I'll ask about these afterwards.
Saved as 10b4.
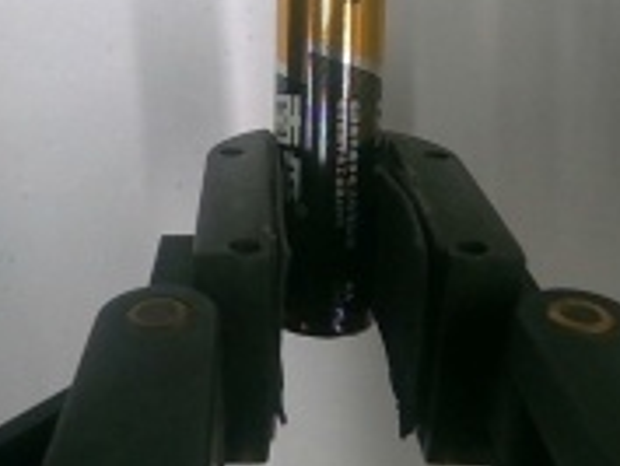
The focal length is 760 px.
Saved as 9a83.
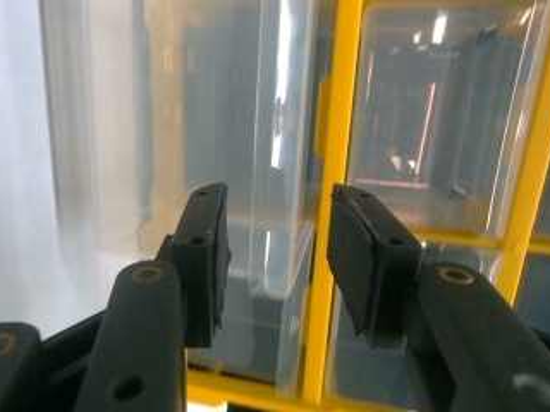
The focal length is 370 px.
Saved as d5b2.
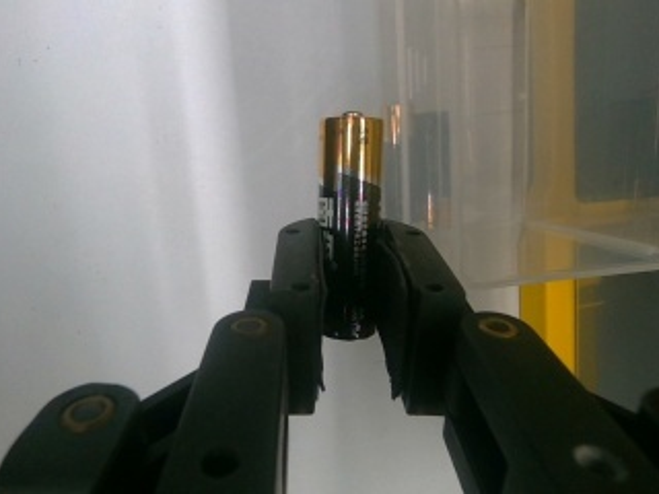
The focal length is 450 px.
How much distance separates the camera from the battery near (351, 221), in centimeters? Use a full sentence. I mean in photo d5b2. The battery near (351, 221) has a depth from the camera of 8.7 cm.
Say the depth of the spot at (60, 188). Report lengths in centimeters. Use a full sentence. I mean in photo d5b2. From where the picture was taken, the spot at (60, 188) is about 19.2 cm away.
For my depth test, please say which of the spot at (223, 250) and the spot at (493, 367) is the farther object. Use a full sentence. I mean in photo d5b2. Between the spot at (223, 250) and the spot at (493, 367), the more distant from the lens is the spot at (223, 250).
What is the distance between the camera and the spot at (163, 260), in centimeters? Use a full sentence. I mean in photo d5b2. Looking through the camera, the spot at (163, 260) is about 20.7 cm away.
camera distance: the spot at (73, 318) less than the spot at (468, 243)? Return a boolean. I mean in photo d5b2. True
